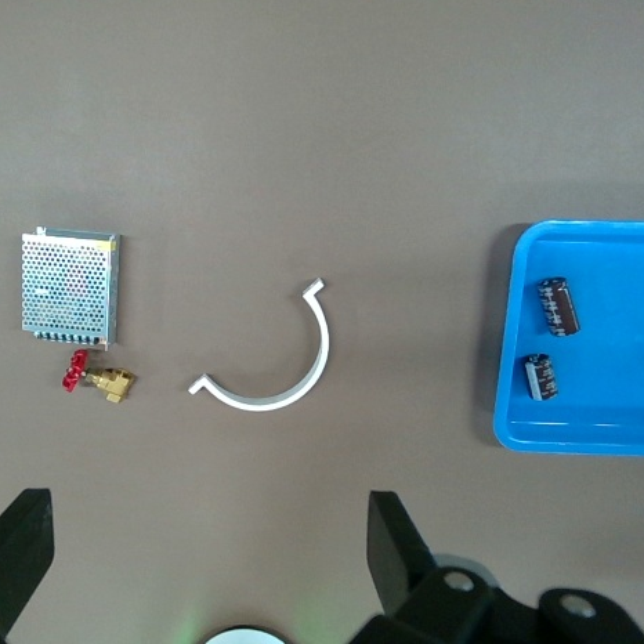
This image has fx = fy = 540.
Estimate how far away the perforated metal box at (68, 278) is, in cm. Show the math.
Actual size ~ 12.4 cm
Edges: (66, 341), (71, 231)
Size in the image = sqrt((71 - 66)**2 + (341 - 231)**2) = 110 px
Distance from the camera = focal length * actual size / size in the image = 540 * 12.4 / 110 = 60.9 cm
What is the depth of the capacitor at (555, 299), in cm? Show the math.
Actual size ~ 6.6 cm
Edges: (549, 278), (566, 335)
Size in the image = sqrt((566 - 549)**2 + (335 - 278)**2) = 59 px
Distance from the camera = focal length * actual size / size in the image = 540 * 6.6 / 59 = 60.4 cm
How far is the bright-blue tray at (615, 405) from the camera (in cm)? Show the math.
Actual size ~ 26.4 cm
Edges: (587, 453), (591, 222)
Size in the image = sqrt((591 - 587)**2 + (453 - 222)**2) = 231 px
Distance from the camera = focal length * actual size / size in the image = 540 * 26.4 / 231 = 61.7 cm
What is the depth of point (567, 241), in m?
0.592
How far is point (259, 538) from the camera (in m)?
0.686
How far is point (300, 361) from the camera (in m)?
0.636
